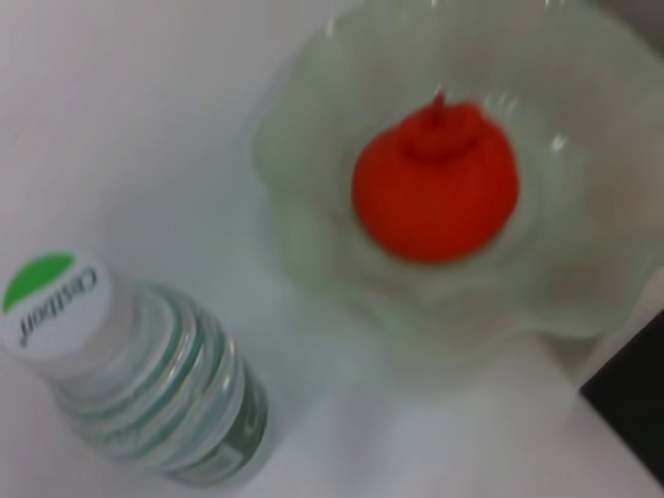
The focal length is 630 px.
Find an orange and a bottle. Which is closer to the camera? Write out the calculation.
Orange: at (436, 191), depth ≈ 31.0 cm
Bottle: at (136, 385), depth ≈ 19.2 cm
Comparison: 19.2 < 31.0
Answer: bottle
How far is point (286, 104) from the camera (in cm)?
33.4
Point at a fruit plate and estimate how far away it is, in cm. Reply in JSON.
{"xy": [302, 250], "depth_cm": 30.8}
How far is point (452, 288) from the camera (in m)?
0.339
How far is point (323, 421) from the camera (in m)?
0.318
